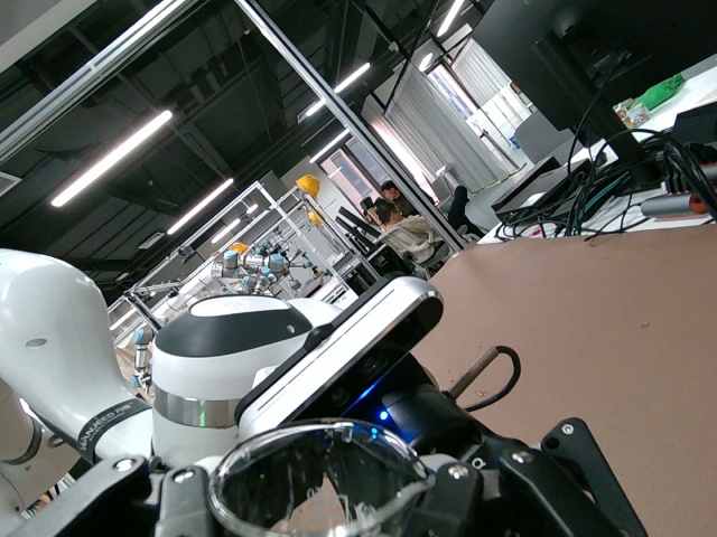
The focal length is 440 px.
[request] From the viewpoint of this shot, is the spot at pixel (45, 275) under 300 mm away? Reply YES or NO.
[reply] NO.
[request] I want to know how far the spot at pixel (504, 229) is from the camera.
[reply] ~1196 mm.
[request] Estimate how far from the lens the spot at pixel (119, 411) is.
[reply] ~376 mm.
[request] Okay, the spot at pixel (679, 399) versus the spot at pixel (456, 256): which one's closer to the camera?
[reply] The spot at pixel (679, 399).
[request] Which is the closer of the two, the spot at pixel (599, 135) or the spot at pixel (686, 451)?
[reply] The spot at pixel (686, 451).
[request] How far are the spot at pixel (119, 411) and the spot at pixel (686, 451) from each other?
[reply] ~455 mm.
